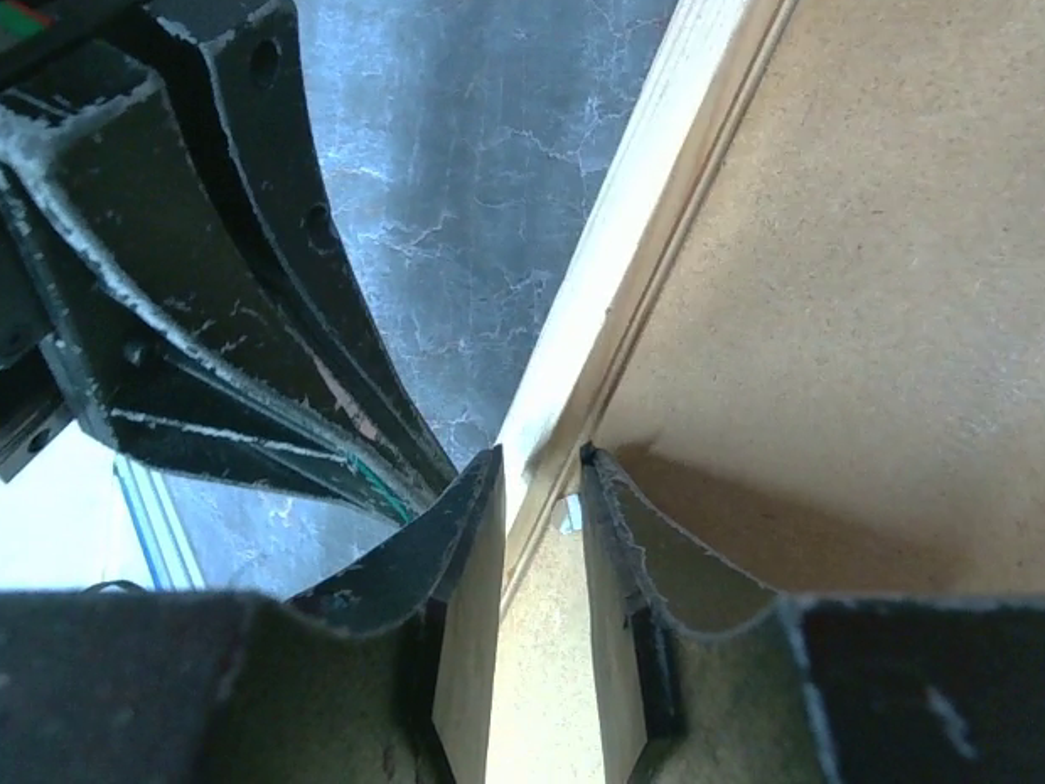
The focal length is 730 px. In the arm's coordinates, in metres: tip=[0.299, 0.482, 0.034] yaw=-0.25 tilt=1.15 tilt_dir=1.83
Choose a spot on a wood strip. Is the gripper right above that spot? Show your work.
Wood strip: at (735, 7)
Where the gripper would land: (557, 462)
Error right in the picture: about 0.048 m
Error up in the picture: about 0.076 m
Picture right, in the arm's axes = (cos(yaw), sin(yaw)) = (cos(-0.25), sin(-0.25)) = (0.969, -0.247)
Picture up, in the arm's axes = (-sin(yaw), cos(yaw)) = (0.247, 0.969)
Move = error right * picture right + error up * picture up = 0.048 * (0.969, -0.247) + 0.076 * (0.247, 0.969) = (0.065, 0.062) m
Goal = tip + move = (0.299, 0.482) + (0.065, 0.062) = (0.364, 0.544) m
Distance to move = sqrt(0.065^2 + 0.062^2) = 0.090 m
Lined up (within 0.02 m)? 0.090 >= 0.02, so no
